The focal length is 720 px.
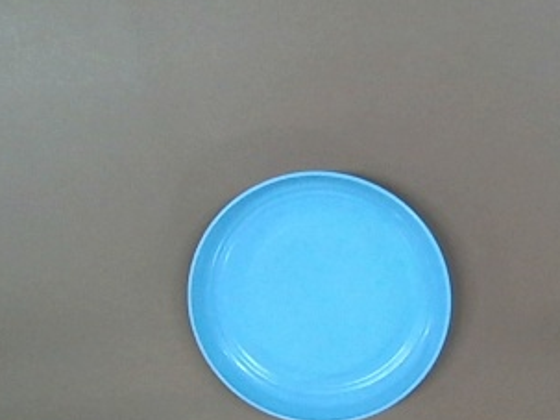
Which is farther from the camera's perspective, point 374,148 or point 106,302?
point 106,302

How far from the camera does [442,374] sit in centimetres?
55.5

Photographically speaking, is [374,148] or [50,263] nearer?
[374,148]

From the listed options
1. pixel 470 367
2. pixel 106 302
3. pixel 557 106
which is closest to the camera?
pixel 557 106

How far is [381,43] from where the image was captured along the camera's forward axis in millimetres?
522

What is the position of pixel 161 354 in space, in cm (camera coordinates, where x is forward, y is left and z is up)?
(58.7, 9.5, -11.7)

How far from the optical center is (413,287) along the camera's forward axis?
0.539 m

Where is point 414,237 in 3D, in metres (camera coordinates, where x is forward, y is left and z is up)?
(0.530, -0.101, -0.021)

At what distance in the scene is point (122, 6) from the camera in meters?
0.546

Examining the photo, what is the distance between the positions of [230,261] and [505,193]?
0.705ft

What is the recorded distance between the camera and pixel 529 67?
508 millimetres

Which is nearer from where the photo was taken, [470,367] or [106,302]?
[470,367]

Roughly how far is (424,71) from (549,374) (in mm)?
257

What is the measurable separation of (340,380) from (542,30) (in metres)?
0.303

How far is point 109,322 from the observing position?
0.589 m

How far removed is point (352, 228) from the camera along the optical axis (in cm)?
54.0

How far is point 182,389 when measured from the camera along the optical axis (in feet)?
1.934

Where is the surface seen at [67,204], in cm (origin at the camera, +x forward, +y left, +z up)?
(57.7, 16.2, 0.3)

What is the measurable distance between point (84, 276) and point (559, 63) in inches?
15.62

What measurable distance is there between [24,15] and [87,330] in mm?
242

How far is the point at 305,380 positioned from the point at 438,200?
17.6cm

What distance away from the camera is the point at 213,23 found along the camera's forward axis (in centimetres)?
53.8

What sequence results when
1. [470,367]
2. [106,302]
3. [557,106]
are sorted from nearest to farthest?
1. [557,106]
2. [470,367]
3. [106,302]
